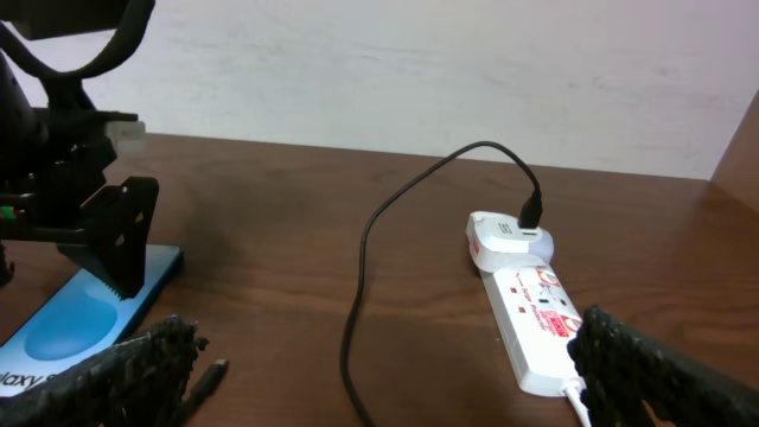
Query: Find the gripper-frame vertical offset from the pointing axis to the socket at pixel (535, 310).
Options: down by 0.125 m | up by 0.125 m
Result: down by 0.125 m
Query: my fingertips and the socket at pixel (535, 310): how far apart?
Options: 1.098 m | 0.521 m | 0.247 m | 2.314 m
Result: 0.247 m
